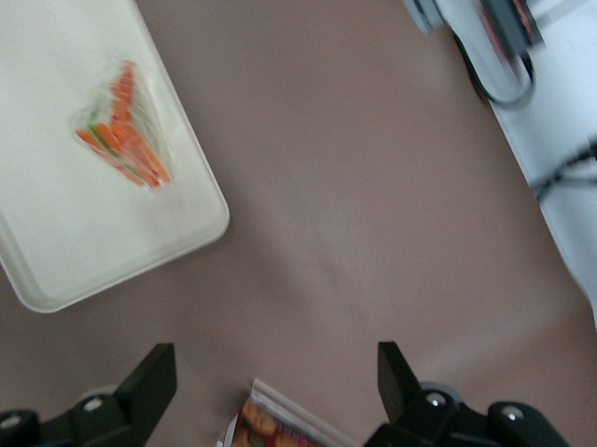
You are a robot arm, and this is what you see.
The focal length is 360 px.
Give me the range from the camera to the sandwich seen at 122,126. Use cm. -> Roughly 34.8 centimetres.
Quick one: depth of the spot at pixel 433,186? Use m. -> Roughly 0.471 metres.
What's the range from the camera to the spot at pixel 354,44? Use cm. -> Roughly 45.7 centimetres.
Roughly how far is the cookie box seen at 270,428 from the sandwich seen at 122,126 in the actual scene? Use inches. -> Roughly 14.9 inches.
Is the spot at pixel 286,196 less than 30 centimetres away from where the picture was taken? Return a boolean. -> False
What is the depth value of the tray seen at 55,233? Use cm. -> Roughly 42.9 centimetres.
